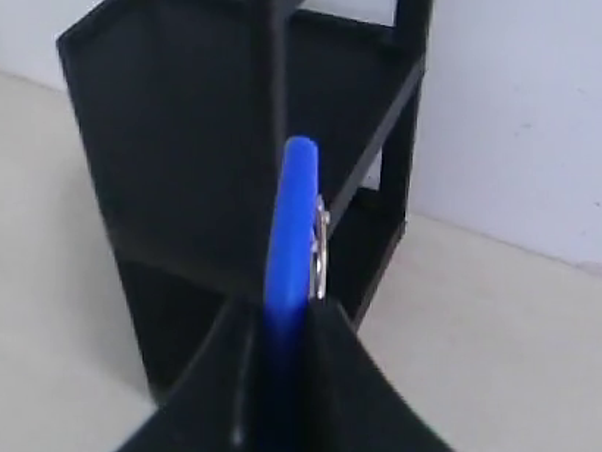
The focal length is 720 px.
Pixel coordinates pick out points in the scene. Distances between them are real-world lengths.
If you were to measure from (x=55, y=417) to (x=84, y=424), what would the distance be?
22mm

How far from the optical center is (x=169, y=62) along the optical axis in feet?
1.559

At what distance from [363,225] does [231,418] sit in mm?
511

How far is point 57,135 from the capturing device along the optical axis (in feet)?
2.315

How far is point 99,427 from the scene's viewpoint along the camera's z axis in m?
0.491

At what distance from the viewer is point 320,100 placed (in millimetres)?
435

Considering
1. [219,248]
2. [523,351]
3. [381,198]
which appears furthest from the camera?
[381,198]

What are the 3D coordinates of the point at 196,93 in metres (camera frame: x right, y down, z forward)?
(-0.066, -0.084, 0.451)

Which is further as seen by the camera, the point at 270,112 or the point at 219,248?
the point at 219,248

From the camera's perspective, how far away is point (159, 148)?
1.370ft

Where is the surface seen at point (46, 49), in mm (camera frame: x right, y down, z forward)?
(-255, -177, 710)

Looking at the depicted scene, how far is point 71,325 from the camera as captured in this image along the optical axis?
1.797 ft

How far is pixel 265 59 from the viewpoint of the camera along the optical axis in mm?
247

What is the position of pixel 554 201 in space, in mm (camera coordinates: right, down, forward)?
(186, -18, 540)

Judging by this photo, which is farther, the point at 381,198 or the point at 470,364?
the point at 381,198

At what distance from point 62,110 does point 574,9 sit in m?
0.510

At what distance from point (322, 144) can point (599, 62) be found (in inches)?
7.28

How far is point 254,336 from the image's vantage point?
103 millimetres

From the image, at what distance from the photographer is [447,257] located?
58.9cm

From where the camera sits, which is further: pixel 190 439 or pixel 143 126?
pixel 143 126

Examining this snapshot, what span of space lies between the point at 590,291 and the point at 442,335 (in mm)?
122

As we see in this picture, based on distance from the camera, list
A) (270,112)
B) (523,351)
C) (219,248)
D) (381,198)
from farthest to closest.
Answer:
(381,198) → (523,351) → (219,248) → (270,112)

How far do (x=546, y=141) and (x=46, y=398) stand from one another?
1.271ft
